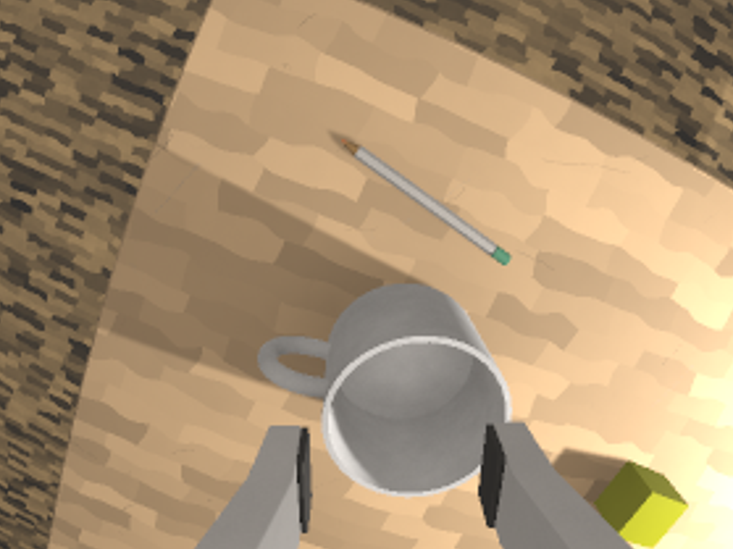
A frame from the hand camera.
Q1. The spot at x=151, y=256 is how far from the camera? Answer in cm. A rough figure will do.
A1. That's 33 cm.

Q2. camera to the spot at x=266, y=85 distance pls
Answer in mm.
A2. Roughly 301 mm.

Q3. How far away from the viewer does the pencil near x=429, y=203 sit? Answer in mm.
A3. Estimated at 315 mm.

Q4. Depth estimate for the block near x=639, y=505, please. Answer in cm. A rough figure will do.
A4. Maybe 35 cm.

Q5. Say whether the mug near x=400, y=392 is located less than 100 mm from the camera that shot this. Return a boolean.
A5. false

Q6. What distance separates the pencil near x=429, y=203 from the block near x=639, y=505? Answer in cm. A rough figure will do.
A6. Estimated: 25 cm.

